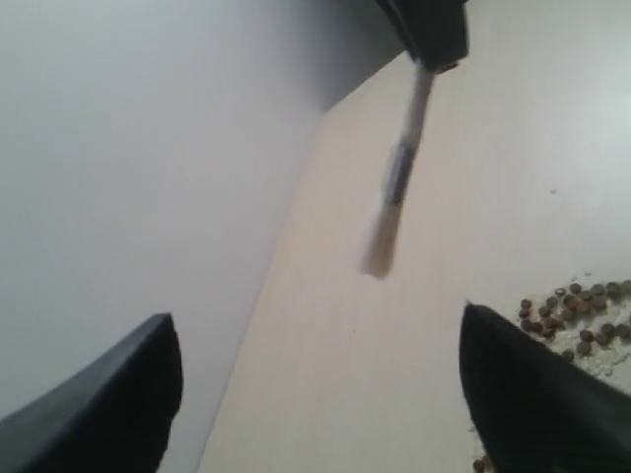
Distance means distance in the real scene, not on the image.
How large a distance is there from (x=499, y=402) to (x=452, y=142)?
0.523 meters

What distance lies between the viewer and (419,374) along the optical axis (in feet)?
1.358

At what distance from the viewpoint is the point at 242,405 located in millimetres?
607

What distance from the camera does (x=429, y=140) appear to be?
0.634 m

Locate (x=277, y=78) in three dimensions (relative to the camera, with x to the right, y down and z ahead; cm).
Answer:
(-7.2, -27.1, 96.5)

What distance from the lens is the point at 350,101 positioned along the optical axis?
0.987 m

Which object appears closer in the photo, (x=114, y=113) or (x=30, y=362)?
(x=30, y=362)

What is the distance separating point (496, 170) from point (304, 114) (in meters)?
0.565

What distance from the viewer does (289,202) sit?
87.3 cm

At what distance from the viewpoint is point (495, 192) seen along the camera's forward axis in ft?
1.544

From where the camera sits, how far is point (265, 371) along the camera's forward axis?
0.611m

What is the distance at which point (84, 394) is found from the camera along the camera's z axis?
8.1cm

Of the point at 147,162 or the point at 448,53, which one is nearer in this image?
the point at 448,53

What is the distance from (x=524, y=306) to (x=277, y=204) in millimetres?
541

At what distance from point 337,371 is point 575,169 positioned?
0.961ft

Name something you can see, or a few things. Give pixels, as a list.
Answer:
- brush (399, 176)

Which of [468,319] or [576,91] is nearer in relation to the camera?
[468,319]

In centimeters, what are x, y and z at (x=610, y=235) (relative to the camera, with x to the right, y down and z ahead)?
(21.1, 1.5, 34.8)
